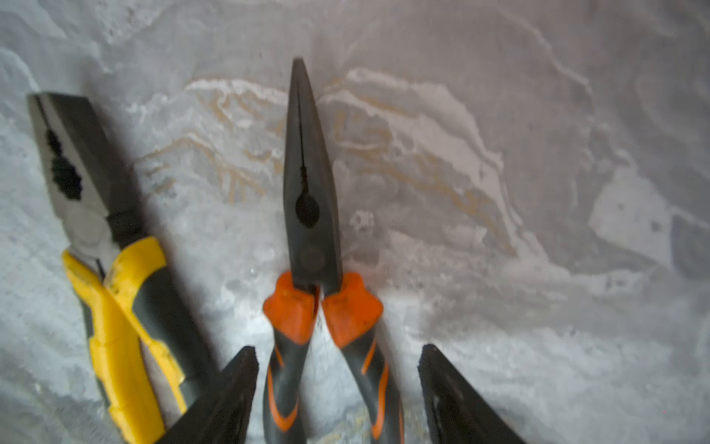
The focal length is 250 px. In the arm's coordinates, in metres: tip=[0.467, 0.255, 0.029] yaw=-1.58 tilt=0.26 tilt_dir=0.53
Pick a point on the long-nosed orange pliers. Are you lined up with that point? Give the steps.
Long-nosed orange pliers: at (311, 192)
Spot straight below the gripper: (343, 360)
Offset right in the image: about -0.010 m
Offset up in the image: about 0.061 m
Image right, in the arm's axes = (cos(yaw), sin(yaw)) = (cos(-1.58), sin(-1.58)) = (-0.009, -1.000)
Image up, in the arm's axes = (-sin(yaw), cos(yaw)) = (1.000, -0.009)
Move = offset right * image right + offset up * image up = -0.010 * (-0.009, -1.000) + 0.061 * (1.000, -0.009) = (0.061, 0.009) m
Goal = tip + move = (0.467, 0.255) + (0.061, 0.009) = (0.528, 0.264) m
Distance to move = sqrt(0.061^2 + 0.009^2) = 0.062 m
Lined up (within 0.02 m)? 0.062 >= 0.02, so no
